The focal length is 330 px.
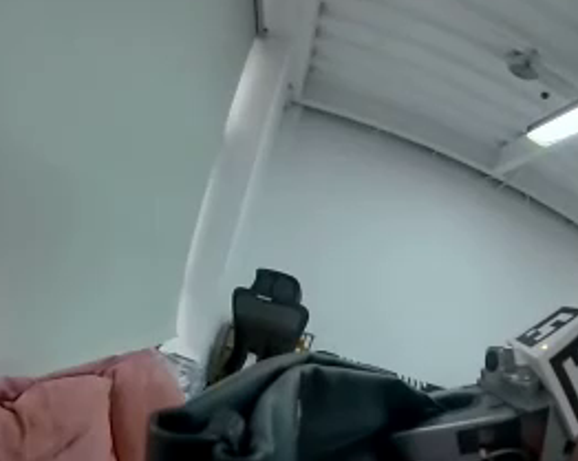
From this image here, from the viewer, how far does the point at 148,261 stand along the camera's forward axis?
1.20 m

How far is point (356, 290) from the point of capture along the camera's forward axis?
2.97 metres

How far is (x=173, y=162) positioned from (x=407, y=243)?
240.5 cm

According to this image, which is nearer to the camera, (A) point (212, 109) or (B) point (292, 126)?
(A) point (212, 109)

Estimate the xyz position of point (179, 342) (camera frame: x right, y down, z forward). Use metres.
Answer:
(-0.633, 0.642, 1.782)

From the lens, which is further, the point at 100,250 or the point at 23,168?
the point at 100,250

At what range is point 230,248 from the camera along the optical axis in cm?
189.7

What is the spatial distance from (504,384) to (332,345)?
2809mm

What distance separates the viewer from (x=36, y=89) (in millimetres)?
481

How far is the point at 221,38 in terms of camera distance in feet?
4.70

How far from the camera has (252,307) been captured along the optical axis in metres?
1.95

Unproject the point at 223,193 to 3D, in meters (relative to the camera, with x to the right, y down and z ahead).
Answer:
(-0.364, -0.221, 1.920)

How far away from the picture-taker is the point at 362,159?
315.5 cm

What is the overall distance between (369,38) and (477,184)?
1.74m

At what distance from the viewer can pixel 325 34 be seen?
2452 millimetres

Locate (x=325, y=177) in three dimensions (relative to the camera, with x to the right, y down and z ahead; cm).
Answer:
(32.5, -47.4, 310.0)

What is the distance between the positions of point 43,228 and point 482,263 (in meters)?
3.50

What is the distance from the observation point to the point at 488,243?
3168 mm

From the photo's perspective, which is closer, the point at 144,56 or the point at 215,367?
the point at 144,56

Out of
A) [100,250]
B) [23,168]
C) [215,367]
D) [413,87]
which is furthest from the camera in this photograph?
[413,87]

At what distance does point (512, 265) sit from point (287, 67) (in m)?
2.75

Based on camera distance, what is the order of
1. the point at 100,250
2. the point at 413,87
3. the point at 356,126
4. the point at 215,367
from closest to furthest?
the point at 100,250, the point at 215,367, the point at 413,87, the point at 356,126

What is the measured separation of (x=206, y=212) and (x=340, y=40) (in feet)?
5.48
